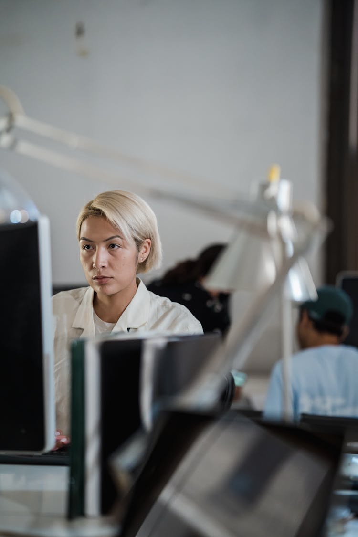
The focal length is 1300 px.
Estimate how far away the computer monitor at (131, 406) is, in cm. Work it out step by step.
Edges: (108, 337), (108, 515)
Real span: about 32.1 cm
Apparent span = 515 - 337 = 178 px
Distance from the camera = focal length * real span / apparent span = 1300 * 32.1 / 178 = 234.4 cm
